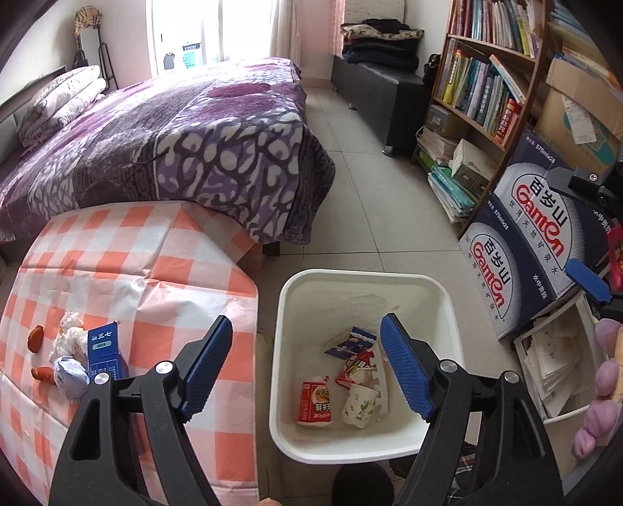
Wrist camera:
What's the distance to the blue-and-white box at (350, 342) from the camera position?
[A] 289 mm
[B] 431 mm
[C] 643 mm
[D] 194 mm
[B]
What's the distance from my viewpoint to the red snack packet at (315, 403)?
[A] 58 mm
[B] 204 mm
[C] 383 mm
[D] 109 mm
[C]
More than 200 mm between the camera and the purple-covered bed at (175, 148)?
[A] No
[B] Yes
[B]
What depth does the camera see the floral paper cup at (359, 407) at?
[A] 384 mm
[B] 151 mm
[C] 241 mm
[A]
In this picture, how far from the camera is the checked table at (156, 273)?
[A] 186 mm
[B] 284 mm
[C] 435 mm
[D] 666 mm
[B]
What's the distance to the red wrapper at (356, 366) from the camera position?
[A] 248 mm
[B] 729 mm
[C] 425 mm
[C]
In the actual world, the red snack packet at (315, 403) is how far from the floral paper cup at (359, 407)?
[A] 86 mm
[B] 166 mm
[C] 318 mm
[A]
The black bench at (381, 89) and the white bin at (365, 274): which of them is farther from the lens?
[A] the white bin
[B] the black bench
[B]
